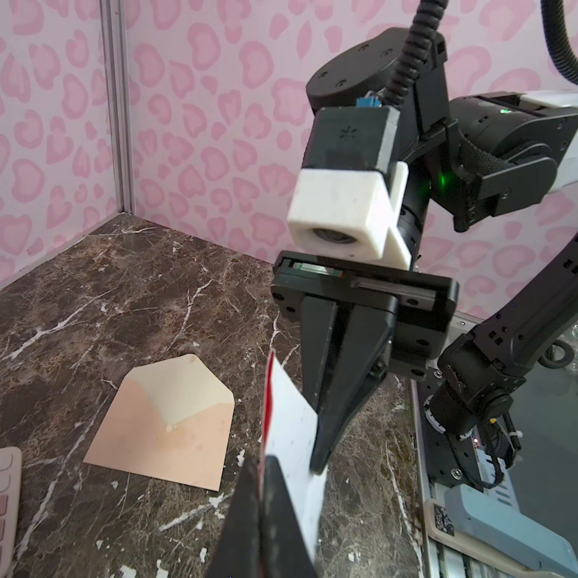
Please work out how wide the peach paper envelope is.
160mm
